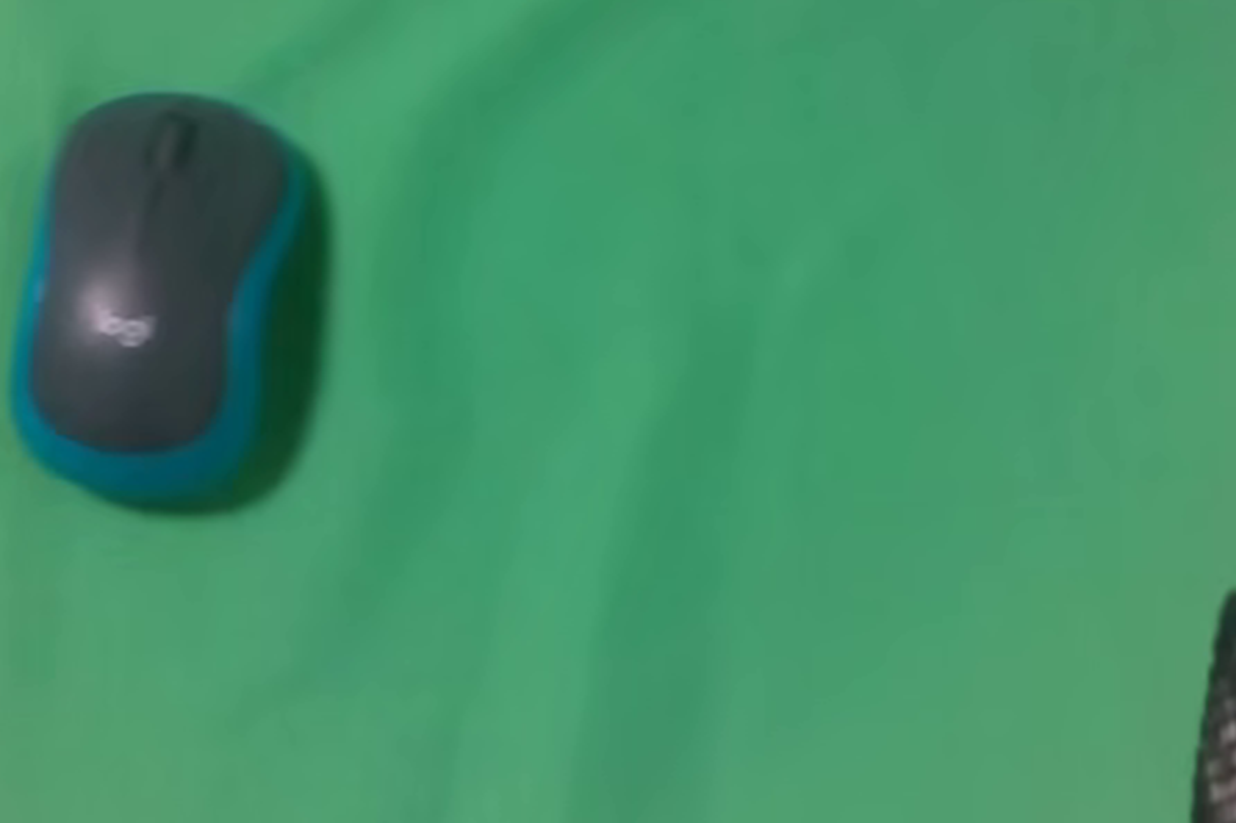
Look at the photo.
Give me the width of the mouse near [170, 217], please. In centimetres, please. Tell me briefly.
From the image, the width of the mouse near [170, 217] is estimated at 5.5 cm.
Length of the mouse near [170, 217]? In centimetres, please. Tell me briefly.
The longest visible dimension of the mouse near [170, 217] is 9.6 cm.
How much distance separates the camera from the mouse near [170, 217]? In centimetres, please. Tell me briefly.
From the viewpoint of this photo, the mouse near [170, 217] is 38.4 cm away.
